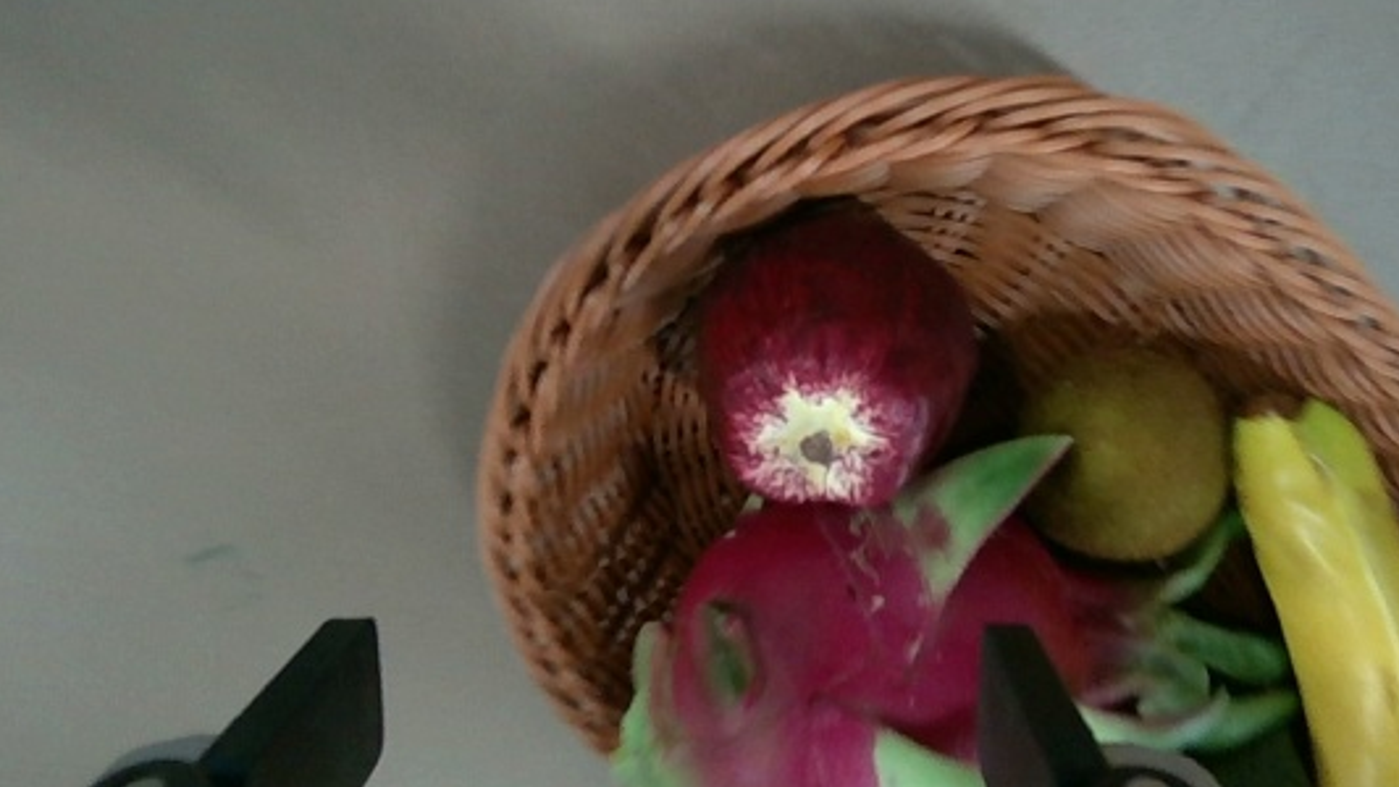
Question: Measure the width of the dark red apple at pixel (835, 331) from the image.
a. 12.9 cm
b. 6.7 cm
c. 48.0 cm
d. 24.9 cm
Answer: b.

